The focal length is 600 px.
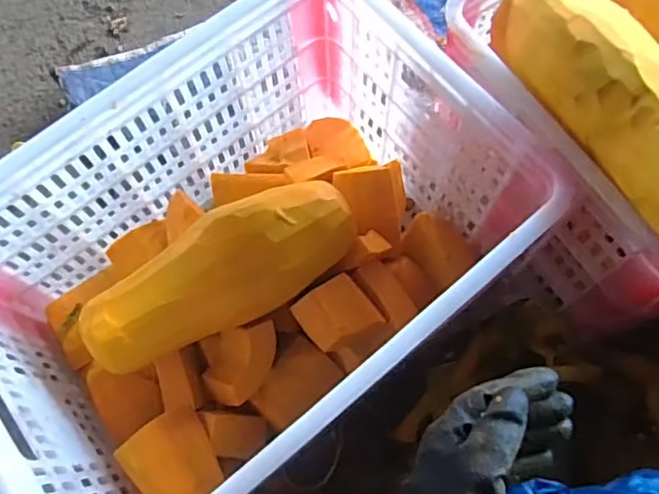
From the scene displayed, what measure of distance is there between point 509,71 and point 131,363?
44.9 cm

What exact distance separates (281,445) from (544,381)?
19.2 cm

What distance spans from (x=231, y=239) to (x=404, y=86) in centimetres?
23.3

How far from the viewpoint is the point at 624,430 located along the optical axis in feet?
2.35

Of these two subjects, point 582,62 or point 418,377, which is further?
point 418,377

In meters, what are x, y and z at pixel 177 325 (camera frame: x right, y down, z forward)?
(-0.150, 0.077, 0.595)

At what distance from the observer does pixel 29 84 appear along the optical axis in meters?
0.85

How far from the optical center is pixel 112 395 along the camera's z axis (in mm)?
659

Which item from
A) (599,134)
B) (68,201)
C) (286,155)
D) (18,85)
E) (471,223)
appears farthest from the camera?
(18,85)

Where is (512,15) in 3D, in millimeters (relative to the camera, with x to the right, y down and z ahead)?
(170, -217, 563)

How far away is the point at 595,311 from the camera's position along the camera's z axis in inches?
24.36

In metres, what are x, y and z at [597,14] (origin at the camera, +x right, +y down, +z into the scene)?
(0.226, -0.197, 0.513)

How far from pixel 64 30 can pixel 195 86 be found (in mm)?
429

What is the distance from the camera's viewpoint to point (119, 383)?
66.5 cm

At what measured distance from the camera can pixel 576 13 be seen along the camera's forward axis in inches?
20.22

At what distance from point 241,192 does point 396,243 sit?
0.641ft

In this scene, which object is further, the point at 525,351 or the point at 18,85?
the point at 18,85

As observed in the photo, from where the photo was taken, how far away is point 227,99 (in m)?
0.65

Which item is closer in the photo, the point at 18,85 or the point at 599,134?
the point at 599,134

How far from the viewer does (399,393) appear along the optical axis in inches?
28.30

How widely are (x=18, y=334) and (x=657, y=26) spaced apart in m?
0.70

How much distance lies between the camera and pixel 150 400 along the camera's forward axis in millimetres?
680

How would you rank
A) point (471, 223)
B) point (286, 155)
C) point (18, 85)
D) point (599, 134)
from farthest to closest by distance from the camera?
point (18, 85), point (286, 155), point (471, 223), point (599, 134)
